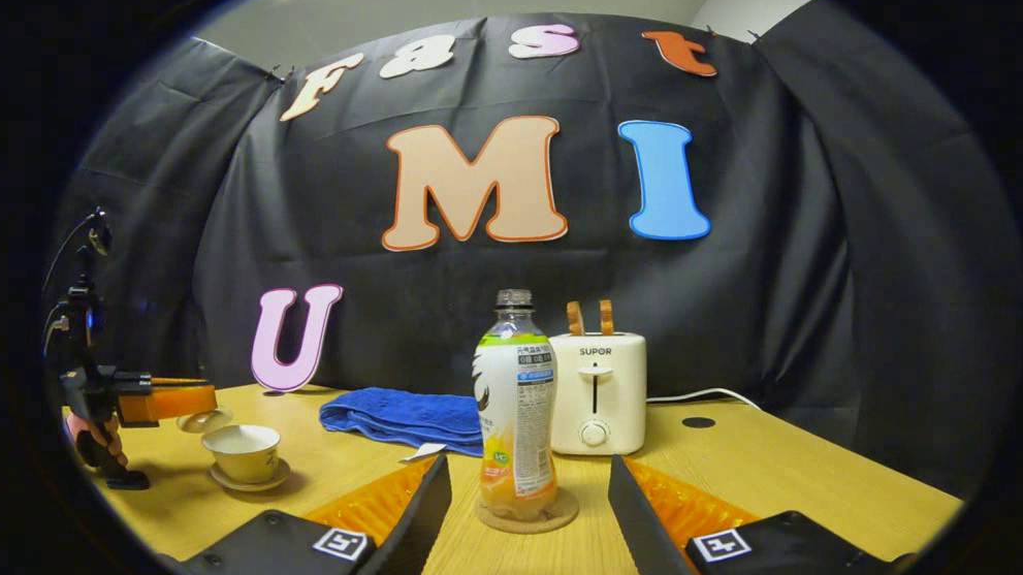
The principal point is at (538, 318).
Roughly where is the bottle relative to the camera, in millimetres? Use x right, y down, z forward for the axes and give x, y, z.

(-14, 30, 228)

